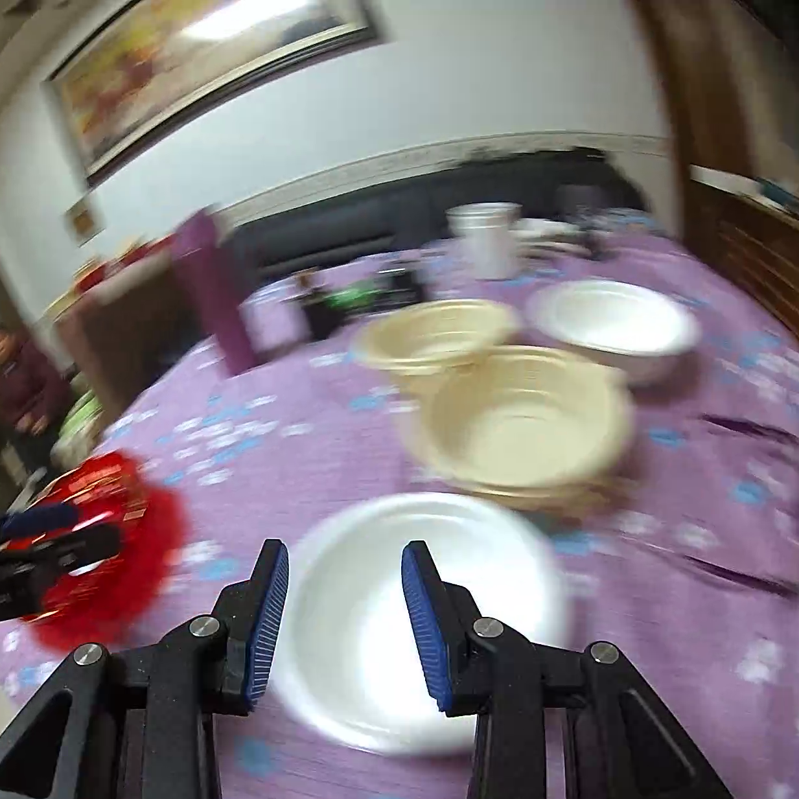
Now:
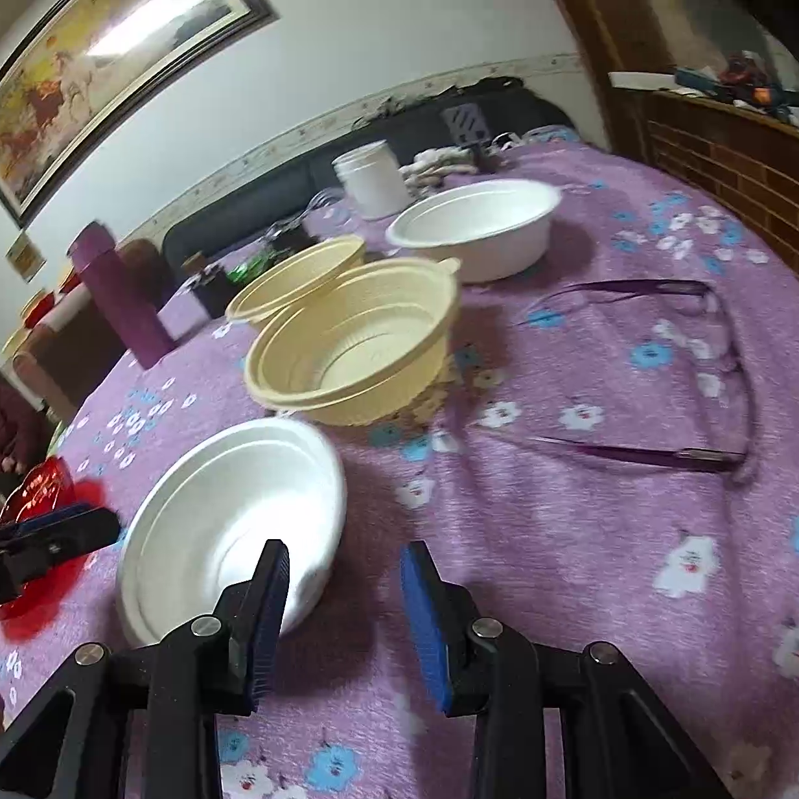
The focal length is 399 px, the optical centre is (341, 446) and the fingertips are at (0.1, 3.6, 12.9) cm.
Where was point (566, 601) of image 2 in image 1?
[678, 681]
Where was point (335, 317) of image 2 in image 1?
[482, 389]
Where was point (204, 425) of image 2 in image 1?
[324, 464]
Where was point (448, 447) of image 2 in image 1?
[604, 549]
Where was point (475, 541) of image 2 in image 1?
[622, 632]
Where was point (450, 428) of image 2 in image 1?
[600, 530]
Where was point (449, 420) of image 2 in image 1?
[597, 520]
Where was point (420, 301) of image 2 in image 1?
[571, 398]
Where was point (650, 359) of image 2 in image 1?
[747, 495]
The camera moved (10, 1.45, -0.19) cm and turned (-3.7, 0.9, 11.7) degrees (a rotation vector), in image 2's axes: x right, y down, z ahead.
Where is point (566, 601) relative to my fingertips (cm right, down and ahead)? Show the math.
Same point in image 1: (678, 681)
Lens distortion: too large to triangulate
Depth ≈ 12.5 cm
Right of the camera ≈ 8.5 cm
Down from the camera ≈ 5.8 cm
From the fingertips = (right, down, depth) - fingertips = (8.5, 5.8, 12.5) - (0.1, 3.6, 12.9) = (8.4, 2.2, -0.4) cm
Between the fingers? no
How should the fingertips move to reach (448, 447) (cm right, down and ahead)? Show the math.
Same point in image 1: (604, 549)
Lens distortion: too large to triangulate
Depth ≈ 18.7 cm
Right of the camera = (x - centre x) × depth / focal length = (448 - 341) × 18.7 / 399 = 5.0 cm
Down from the camera = (y - centre y) × depth / focal length = (447 - 446) × 18.7 / 399 = 0.0 cm
From the fingertips = (right, down, depth) - fingertips = (5.0, 0.0, 18.7) - (0.1, 3.6, 12.9) = (4.9, -3.6, 5.8) cm
Between the fingers? no
